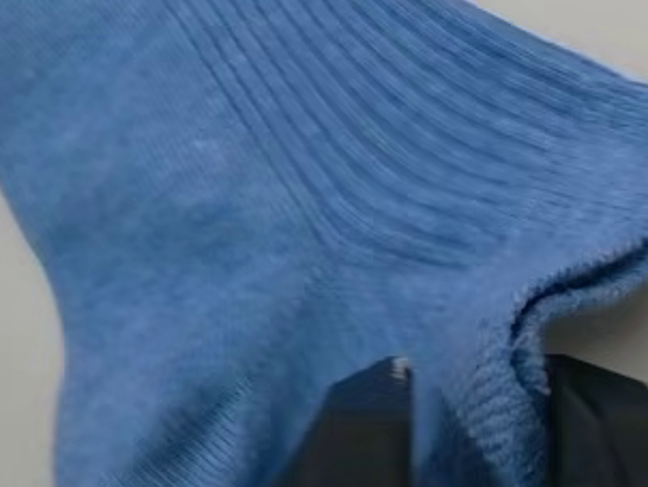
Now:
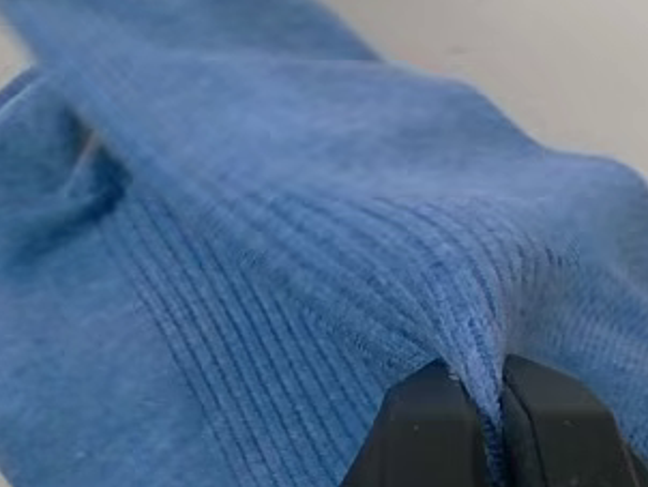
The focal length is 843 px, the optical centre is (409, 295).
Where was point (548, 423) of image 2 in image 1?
on the gripper
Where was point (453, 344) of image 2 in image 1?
moved
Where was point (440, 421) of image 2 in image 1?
on the gripper
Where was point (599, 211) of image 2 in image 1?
out of view
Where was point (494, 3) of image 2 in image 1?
out of view
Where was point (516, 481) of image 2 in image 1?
on the gripper
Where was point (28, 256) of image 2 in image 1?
out of view
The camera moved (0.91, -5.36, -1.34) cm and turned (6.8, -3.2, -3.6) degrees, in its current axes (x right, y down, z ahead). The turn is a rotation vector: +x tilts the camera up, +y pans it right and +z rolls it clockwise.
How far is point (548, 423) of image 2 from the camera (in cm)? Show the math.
In image 1: it moves with the camera, so can't triangulate
Depth ≈ 7.5 cm
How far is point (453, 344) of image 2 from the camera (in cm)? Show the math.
In image 1: it moved, so can't triangulate
Depth ≈ 8.9 cm
